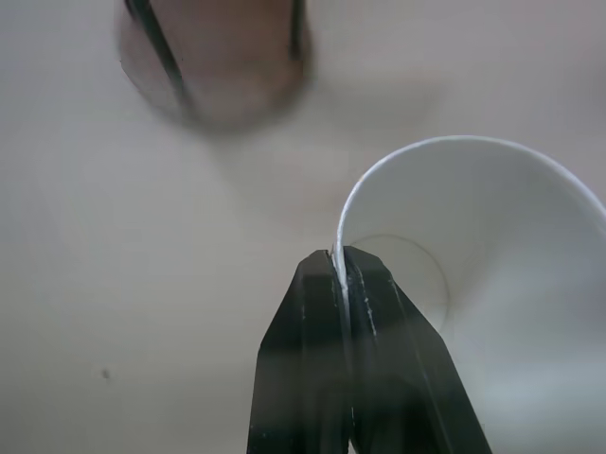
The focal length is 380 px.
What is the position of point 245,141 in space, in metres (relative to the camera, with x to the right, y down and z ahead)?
(-0.027, -0.045, 0.194)

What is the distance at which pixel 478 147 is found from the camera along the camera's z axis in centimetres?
9.0

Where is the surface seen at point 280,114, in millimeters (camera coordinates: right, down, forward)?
(-9, -60, 198)

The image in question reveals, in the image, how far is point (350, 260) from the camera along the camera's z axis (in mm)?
82

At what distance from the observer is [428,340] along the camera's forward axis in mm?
64

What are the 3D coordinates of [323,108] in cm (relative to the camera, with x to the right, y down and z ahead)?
(1.3, -6.4, 20.1)

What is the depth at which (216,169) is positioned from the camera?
19.0 centimetres

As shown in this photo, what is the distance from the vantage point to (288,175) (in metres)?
0.192

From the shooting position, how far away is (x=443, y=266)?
15.0cm

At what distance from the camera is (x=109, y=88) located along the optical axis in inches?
7.61

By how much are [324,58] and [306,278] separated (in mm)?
169

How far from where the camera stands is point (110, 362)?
0.165 metres

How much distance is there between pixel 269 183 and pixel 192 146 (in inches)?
1.73

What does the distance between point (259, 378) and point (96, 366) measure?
13.8cm

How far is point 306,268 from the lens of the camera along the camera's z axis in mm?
79

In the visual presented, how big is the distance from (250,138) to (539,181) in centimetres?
13.8

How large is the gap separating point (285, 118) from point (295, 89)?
0.018m
